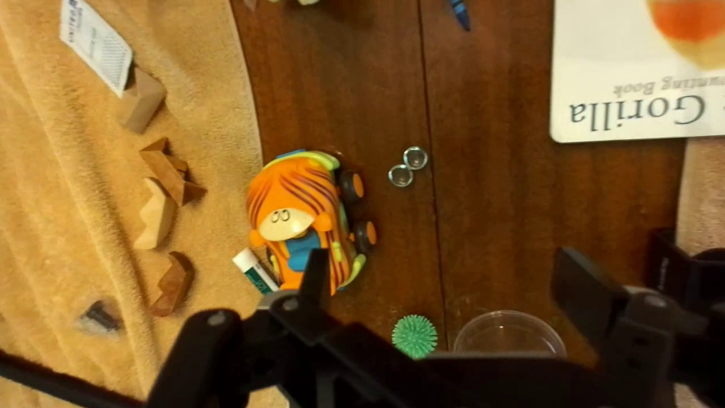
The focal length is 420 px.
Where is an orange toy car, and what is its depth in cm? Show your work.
Position in the image: (295, 210)
Edge pixels: (251, 240), (346, 213)
Size in pixels = sqrt((346 - 251)^2 + (240 - 213)^2) = 99 px
Actual size: about 7.9 cm
Distance = focal length * actual size / size in pixels = 420 * 7.9 / 99 = 33.5 cm
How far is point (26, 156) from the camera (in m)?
0.43
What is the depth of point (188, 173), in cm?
39.2
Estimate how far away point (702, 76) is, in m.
0.26
